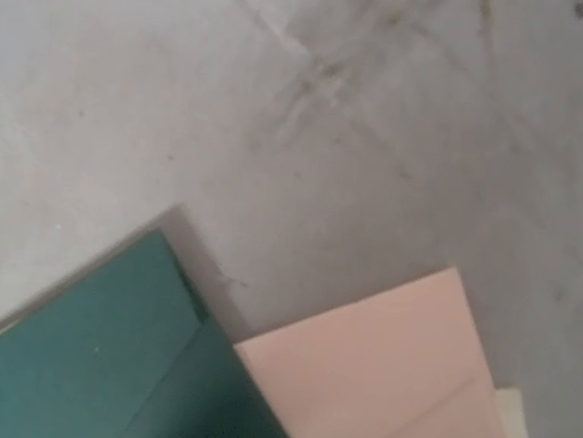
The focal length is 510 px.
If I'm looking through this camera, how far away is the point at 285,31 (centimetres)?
8.0 centimeters.
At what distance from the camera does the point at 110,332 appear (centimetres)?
8.6 centimeters.
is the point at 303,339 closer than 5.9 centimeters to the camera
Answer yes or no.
No.
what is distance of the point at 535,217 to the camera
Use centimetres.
8.1 centimeters.
